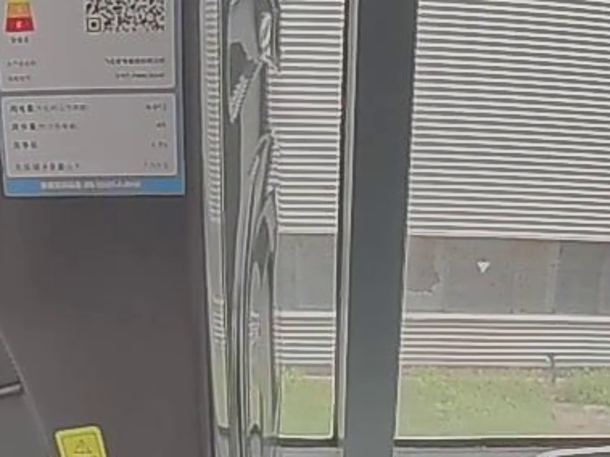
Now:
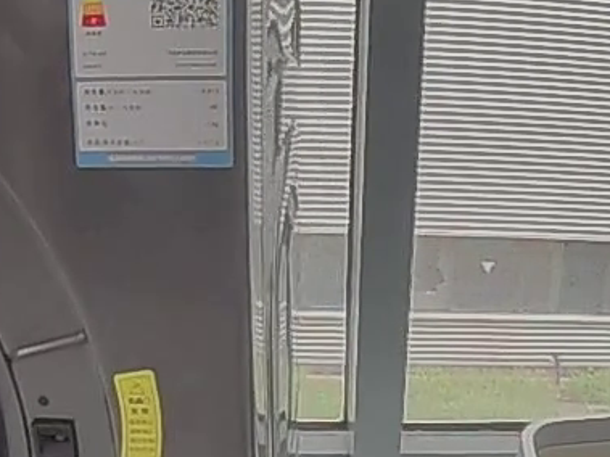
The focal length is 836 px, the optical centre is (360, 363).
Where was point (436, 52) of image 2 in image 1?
[434, 47]
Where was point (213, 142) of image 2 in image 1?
[160, 164]
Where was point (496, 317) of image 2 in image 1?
[491, 318]
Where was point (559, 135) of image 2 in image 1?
[556, 141]
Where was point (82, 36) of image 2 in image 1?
[7, 43]
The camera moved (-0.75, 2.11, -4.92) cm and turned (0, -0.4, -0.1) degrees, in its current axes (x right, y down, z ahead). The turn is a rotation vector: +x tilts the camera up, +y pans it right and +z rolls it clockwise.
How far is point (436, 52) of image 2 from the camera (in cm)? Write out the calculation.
Match in image 1: (434, 47)
Lens distortion: too large to triangulate
Estimated depth ≈ 108.0 cm
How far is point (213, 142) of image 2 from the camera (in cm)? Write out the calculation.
Match in image 1: (160, 164)
Lens distortion: too large to triangulate
Estimated depth ≈ 33.6 cm
